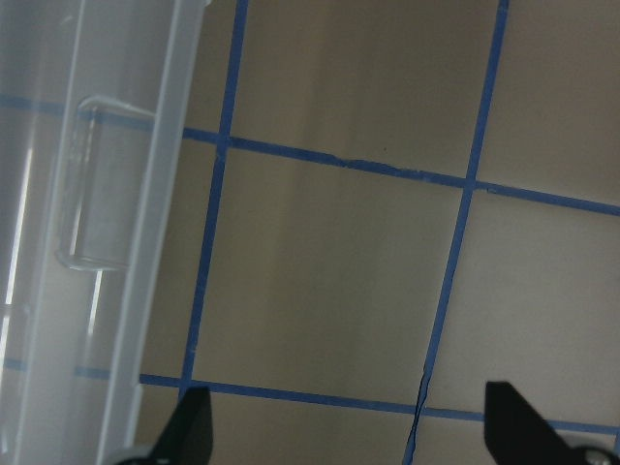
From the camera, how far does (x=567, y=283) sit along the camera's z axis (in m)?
0.459

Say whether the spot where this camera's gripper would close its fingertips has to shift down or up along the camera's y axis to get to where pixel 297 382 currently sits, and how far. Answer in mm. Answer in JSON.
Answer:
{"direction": "down", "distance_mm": 92}

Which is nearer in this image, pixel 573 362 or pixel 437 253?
pixel 437 253

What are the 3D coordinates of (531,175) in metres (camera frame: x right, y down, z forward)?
(0.213, -0.055, 0.437)

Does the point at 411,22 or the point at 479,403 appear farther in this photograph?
the point at 479,403

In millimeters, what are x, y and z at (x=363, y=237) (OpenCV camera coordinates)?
(50, 5, 433)

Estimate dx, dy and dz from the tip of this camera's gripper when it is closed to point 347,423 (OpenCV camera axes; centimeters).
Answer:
(2.5, 13.9, 30.3)

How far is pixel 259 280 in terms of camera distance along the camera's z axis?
1.415 feet

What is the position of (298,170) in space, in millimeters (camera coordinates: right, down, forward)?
(-12, -57, 418)

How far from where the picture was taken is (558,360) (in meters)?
0.472

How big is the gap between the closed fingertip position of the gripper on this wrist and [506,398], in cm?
5.4

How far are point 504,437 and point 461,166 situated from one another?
1.098 feet

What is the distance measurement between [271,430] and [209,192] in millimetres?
248

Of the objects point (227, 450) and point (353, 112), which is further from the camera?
point (227, 450)

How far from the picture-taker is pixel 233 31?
0.394 metres

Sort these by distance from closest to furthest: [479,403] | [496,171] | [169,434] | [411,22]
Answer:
[169,434] → [411,22] → [496,171] → [479,403]

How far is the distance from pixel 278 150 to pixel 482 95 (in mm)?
197

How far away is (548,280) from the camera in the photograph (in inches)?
17.97

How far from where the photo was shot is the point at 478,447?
1.576 ft

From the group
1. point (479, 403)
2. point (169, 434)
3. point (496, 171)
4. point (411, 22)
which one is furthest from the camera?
point (479, 403)

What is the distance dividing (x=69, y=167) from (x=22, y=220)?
0.065m

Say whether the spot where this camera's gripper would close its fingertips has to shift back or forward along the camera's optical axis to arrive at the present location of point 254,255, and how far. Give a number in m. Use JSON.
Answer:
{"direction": "forward", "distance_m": 0.267}

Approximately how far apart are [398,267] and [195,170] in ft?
0.700

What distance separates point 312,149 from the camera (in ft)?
1.363

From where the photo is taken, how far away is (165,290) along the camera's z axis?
426 millimetres

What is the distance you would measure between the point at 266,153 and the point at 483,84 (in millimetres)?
211

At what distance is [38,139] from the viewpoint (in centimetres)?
39.5
